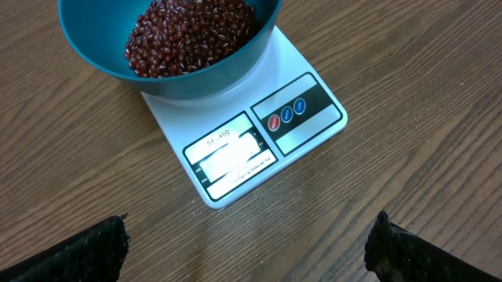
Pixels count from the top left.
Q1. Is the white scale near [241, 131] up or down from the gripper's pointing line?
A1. Down.

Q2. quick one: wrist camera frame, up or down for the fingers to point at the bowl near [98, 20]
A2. Up.

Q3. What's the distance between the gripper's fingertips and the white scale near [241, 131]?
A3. ~0.143 metres.

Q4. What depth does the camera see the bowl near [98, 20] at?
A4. ~0.212 metres.

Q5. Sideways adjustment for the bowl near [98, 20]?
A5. 0.129 metres to the left.

